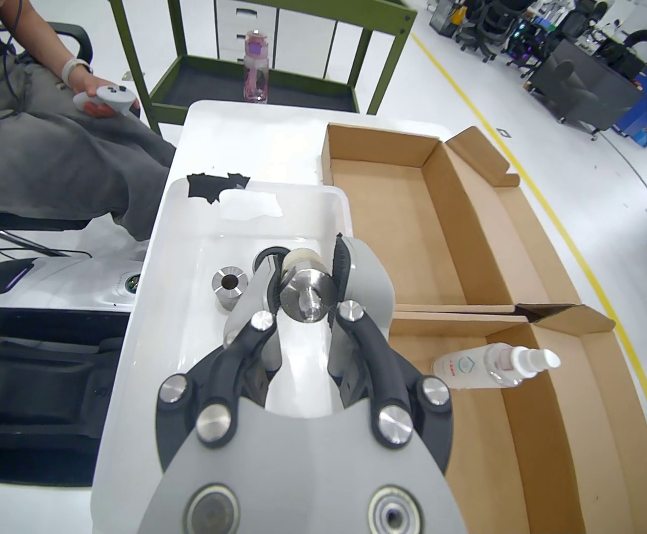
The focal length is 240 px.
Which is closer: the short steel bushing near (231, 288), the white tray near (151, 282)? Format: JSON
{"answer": "white tray"}

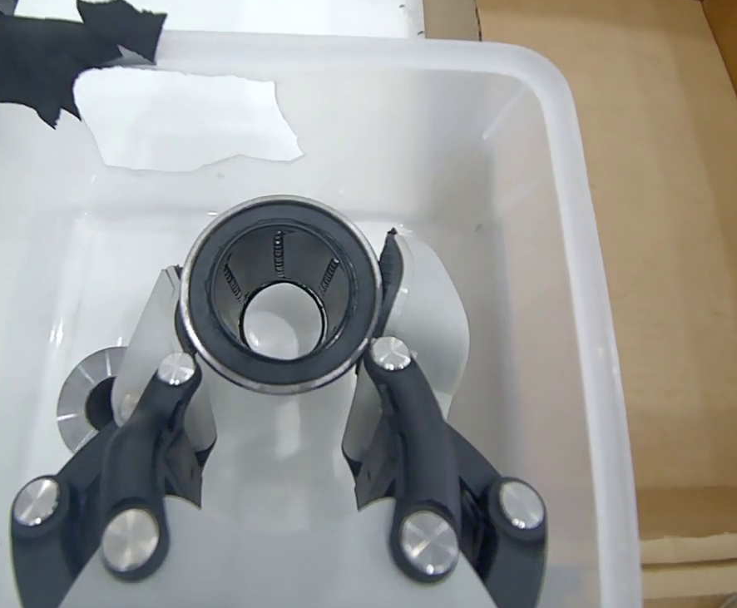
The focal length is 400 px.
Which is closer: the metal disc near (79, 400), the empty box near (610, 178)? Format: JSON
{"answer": "metal disc"}

